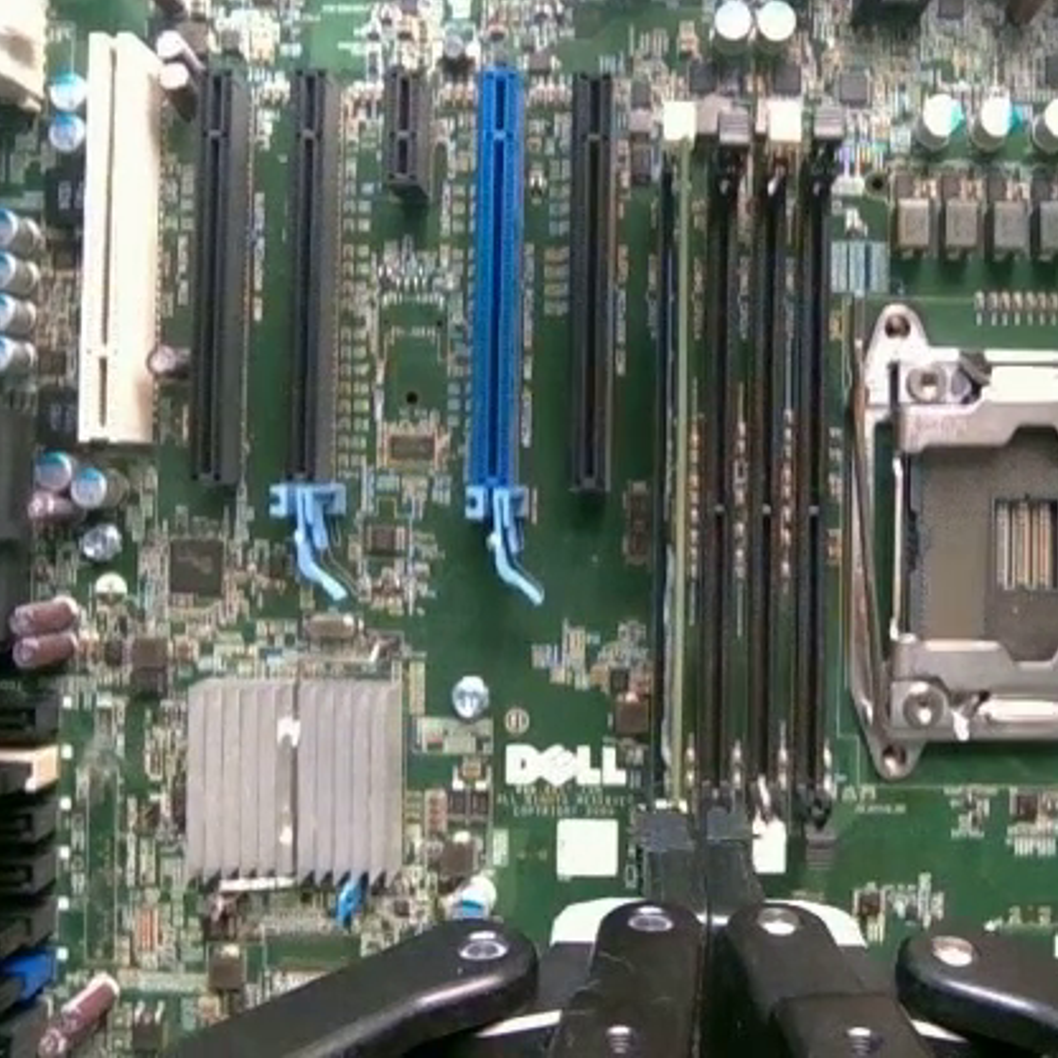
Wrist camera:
Operator: Someone told to hand over the left one of the heatsink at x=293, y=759 and the CPU socket, as seen in this photo, gives the heatsink. Was that wrong?
Robot: no
Operator: To slide the CPU socket until it touches the heatsink, which way, right or left, must the CPU socket be pushed as seen in the image?
Robot: left
Operator: Scanning the photo from top to bottom, do you reach the heatsink before the CPU socket?
Robot: no
Operator: Turn this picture through a full turn: is the motherboard at x=733, y=344 then on the right or left of it?
Robot: right
